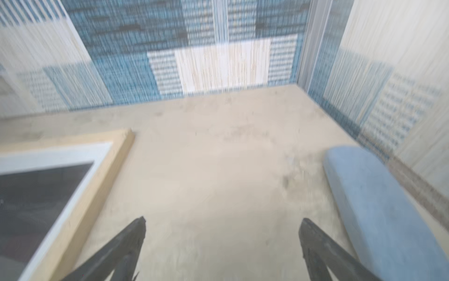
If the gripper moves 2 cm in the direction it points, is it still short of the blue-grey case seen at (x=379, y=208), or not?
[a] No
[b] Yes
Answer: b
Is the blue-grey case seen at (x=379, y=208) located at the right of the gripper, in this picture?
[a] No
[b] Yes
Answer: b
